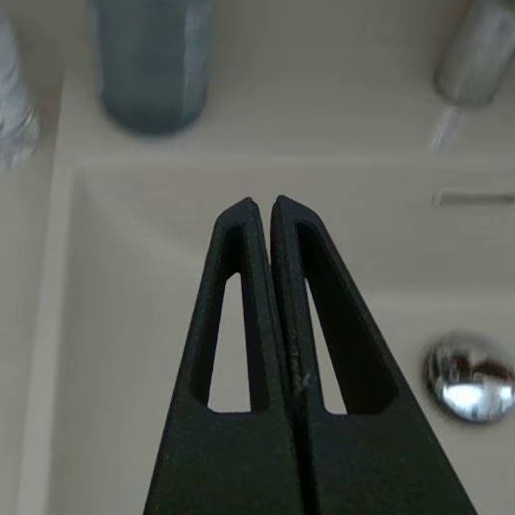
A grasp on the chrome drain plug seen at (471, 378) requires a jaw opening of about 7.1 centimeters.
